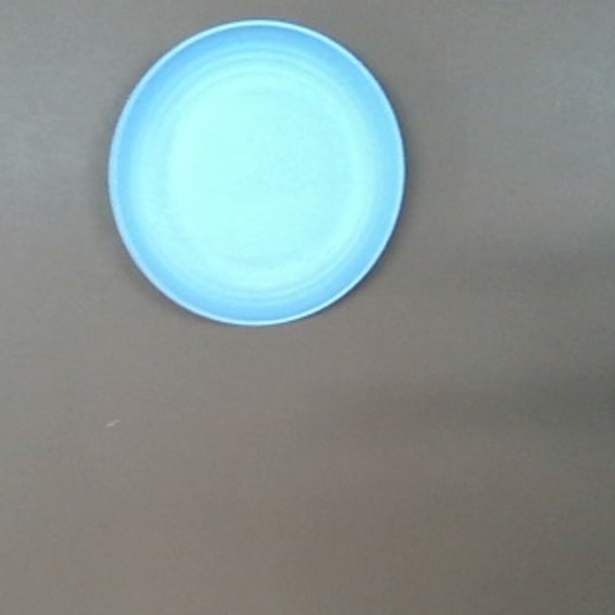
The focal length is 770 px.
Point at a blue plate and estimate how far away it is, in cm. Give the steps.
Pixel: (255, 162)
Edges: (256, 22), (256, 323)
Size in pixels = 323 − 22 = 301 px
True size ≈ 19.7 cm
Distance = focal length × true size / size in pixels = 770 × 19.7 / 301 = 50.4 cm
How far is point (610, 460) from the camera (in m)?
0.59
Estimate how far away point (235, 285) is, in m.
0.56
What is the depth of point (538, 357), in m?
0.57
